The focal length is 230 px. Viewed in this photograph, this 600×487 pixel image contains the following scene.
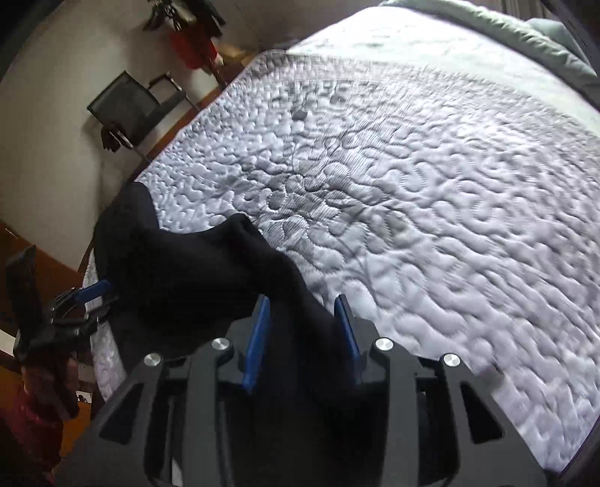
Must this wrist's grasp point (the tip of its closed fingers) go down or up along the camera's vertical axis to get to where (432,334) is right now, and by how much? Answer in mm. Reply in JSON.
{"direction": "down", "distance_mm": 24}

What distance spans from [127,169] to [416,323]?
2.165 meters

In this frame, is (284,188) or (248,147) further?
(248,147)

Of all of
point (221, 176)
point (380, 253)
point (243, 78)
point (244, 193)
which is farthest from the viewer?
point (243, 78)

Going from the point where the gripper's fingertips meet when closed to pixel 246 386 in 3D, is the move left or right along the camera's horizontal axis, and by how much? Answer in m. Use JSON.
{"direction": "left", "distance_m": 0.019}

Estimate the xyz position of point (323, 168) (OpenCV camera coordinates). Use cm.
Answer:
(2.3, -8.0, 22.8)

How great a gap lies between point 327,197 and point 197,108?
2.134 metres

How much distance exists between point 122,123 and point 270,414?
198.5cm

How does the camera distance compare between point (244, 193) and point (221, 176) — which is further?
point (221, 176)

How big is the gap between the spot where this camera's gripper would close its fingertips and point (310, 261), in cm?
6.2

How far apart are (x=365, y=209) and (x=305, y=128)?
0.515 feet

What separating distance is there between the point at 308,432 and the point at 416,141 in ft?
0.914

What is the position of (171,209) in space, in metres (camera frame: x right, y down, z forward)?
(-0.191, -0.053, 0.296)

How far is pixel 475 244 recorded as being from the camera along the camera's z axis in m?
0.144

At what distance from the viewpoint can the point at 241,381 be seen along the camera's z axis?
0.064 meters

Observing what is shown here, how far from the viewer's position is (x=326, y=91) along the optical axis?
0.317 metres

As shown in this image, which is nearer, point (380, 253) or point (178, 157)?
point (380, 253)

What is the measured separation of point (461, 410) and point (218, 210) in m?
0.272

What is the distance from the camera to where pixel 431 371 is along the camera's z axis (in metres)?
0.065

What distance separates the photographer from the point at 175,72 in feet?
4.362

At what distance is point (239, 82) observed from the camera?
47.0cm

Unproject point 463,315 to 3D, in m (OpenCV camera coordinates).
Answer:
(0.113, 0.049, 0.127)

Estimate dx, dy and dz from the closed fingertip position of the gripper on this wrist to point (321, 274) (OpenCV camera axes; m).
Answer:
(0.014, -0.014, 0.049)

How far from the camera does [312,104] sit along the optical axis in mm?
305

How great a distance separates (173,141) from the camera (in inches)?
18.02

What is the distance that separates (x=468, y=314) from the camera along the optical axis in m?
0.125

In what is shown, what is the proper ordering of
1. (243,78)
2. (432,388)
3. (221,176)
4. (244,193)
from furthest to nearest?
(243,78) → (221,176) → (244,193) → (432,388)
